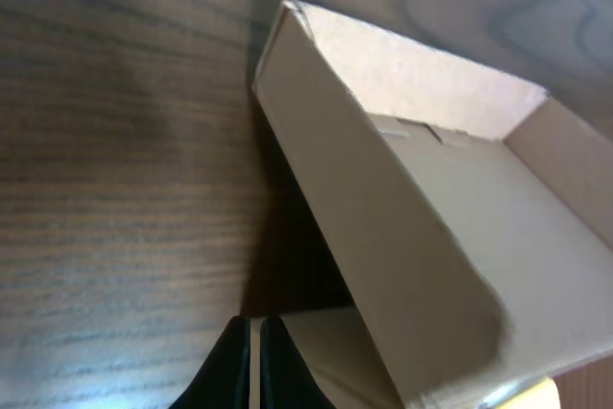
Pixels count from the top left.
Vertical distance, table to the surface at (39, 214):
0.0 inches.
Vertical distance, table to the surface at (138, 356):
0.0 inches.
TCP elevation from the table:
2.8 inches.
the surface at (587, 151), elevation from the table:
2.4 inches.
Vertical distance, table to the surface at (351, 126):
2.6 inches.
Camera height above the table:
6.1 inches.
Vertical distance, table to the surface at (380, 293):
3.0 inches.
